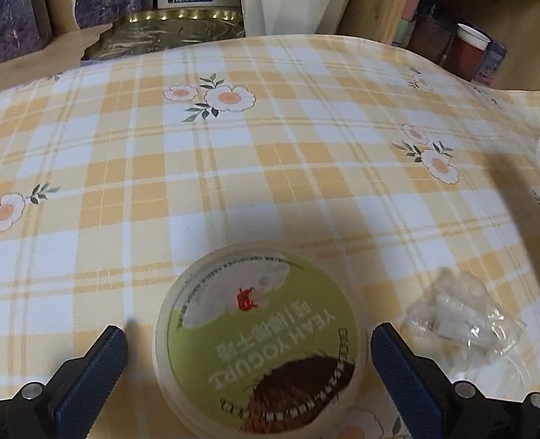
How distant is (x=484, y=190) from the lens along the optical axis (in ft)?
0.713

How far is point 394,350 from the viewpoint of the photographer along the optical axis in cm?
9.2

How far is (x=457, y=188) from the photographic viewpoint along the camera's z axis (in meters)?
0.209

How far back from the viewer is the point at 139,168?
0.540 feet

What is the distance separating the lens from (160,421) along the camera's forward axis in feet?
0.304

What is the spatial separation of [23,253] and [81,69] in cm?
20.6

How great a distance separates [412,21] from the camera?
0.354m

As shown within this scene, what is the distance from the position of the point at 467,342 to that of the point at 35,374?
0.216m

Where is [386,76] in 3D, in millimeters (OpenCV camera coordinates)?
(135, -164, 305)

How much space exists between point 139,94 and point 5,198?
0.129m

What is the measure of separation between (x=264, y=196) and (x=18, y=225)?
14.3 cm

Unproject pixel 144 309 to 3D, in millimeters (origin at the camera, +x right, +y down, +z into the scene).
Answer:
(-54, 38, 119)

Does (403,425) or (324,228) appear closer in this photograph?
(403,425)

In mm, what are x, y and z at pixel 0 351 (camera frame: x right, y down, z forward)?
(-124, 59, 89)

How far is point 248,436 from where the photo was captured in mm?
83

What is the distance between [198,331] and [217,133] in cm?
13.3

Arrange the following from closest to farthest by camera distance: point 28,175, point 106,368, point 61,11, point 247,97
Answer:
1. point 106,368
2. point 28,175
3. point 247,97
4. point 61,11

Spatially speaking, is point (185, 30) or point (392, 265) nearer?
point (392, 265)

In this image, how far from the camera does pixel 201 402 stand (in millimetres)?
87

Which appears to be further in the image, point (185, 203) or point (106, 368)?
point (185, 203)

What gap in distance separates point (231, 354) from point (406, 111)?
0.877 ft

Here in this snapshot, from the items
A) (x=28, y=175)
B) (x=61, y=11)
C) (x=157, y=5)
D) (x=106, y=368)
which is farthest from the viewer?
(x=157, y=5)

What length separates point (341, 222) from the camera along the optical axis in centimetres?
16.5
